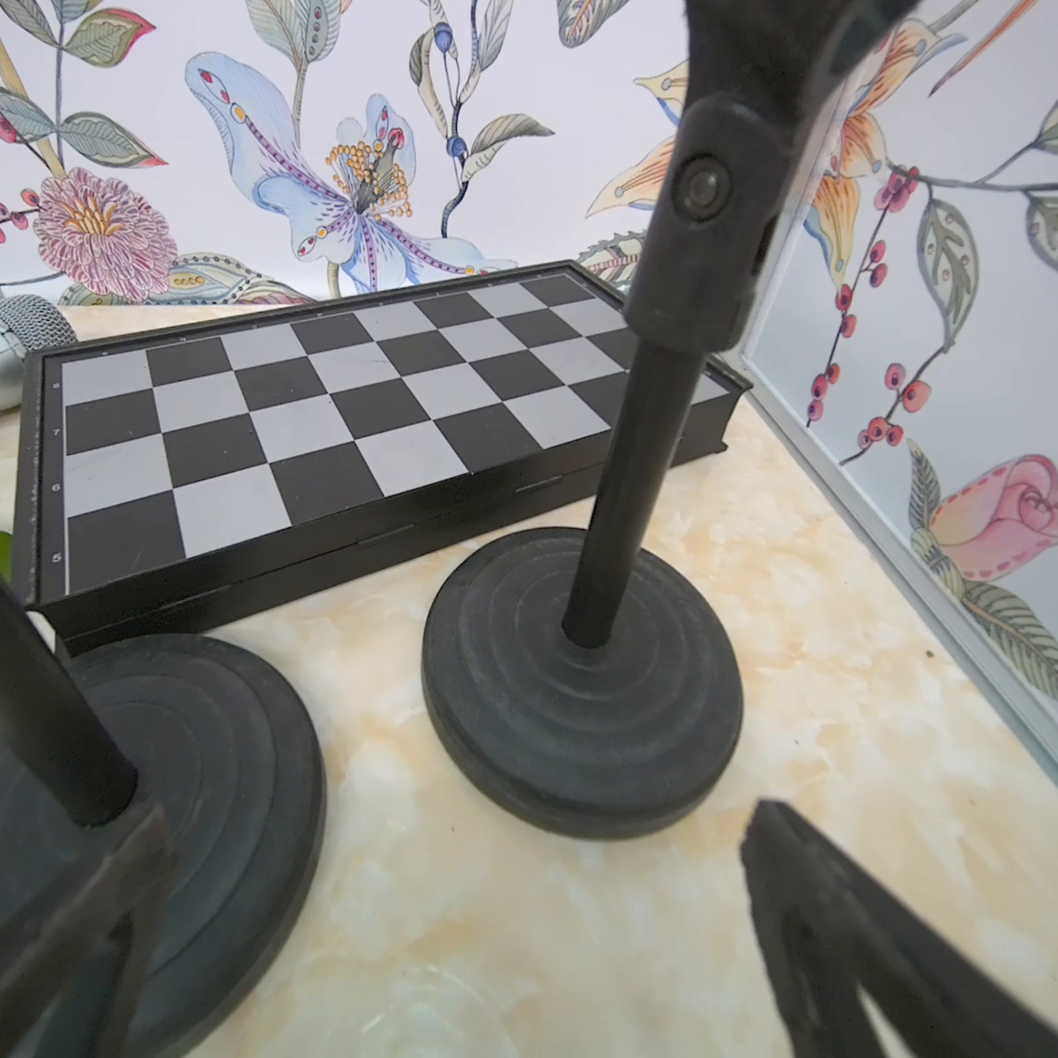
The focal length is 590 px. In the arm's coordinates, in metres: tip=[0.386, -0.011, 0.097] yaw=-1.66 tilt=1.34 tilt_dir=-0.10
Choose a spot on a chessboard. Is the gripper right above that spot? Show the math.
Chessboard: pixel (258, 457)
Where the gripper would land: (445, 1015)
Gap right in the image ≈ -0.083 m
Gap up in the image ≈ 0.161 m
Image right, in the arm's axes = (cos(yaw), sin(yaw)) = (cos(-1.66), sin(-1.66)) = (-0.089, -0.996)
Image up, in the arm's axes = (-sin(yaw), cos(yaw)) = (0.996, -0.089)
Move = gap right * image right + gap up * image up = -0.083 * (-0.089, -0.996) + 0.161 * (0.996, -0.089) = (0.168, 0.068) m
Goal = tip + move = (0.386, -0.011) + (0.168, 0.068) = (0.554, 0.057) m
Distance to move = sqrt(0.168^2 + 0.068^2) = 0.181 m
Lined up (within 0.02 m)? 0.181 >= 0.02, so no
